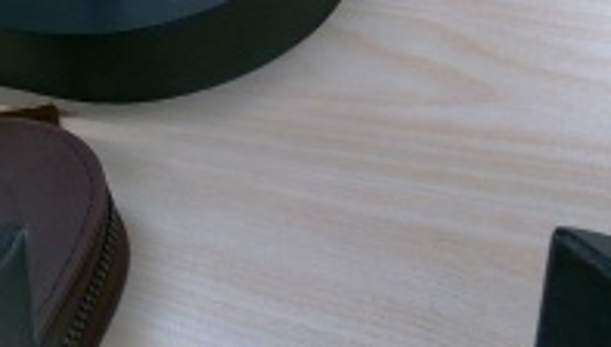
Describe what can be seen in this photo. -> A pale surface with visible wood grain fills most of the view. A brown case with a zipper is at the left, and part of a dark object with a curved edge is at the top left. Dark gripper fingers show at the lower left and right edges.
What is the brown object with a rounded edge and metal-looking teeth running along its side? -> It looks like a zippered case or pouch.
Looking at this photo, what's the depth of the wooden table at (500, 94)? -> 206 millimeters.
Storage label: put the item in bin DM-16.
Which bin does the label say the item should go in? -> The item should go in bin DM-16.
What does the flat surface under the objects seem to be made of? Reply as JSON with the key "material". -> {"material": "wood"}
